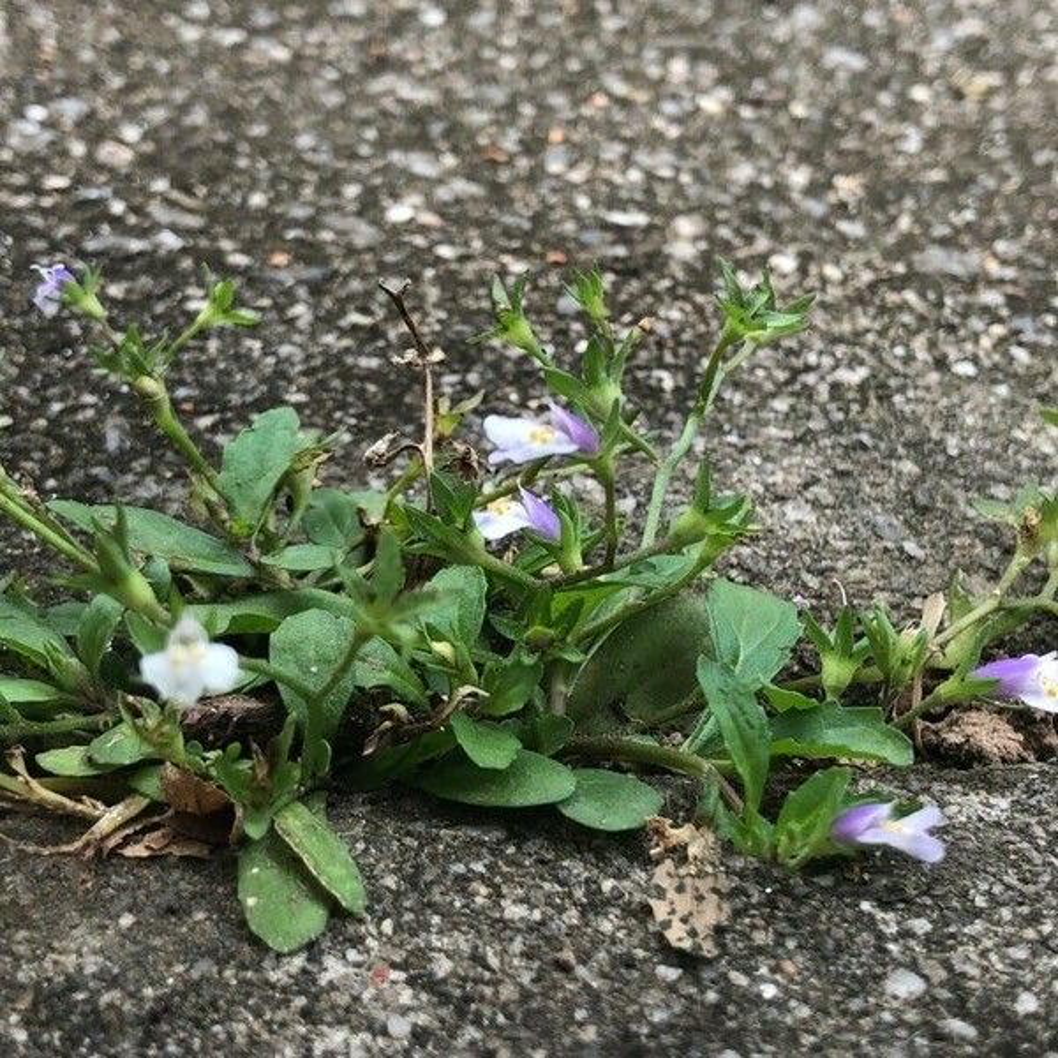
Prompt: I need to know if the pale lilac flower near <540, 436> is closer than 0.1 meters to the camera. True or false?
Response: false

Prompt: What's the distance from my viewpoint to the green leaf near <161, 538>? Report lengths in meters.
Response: The green leaf near <161, 538> sits about 0.30 meters away.

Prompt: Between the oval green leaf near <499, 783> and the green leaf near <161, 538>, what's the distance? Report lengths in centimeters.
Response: Straight line: 5 centimeters.

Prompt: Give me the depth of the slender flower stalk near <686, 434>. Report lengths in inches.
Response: Roughly 12 inches.

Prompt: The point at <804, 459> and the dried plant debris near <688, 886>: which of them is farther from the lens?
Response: The point at <804, 459> sits farther back.

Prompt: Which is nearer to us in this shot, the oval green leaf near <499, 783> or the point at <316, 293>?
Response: That's the oval green leaf near <499, 783>.

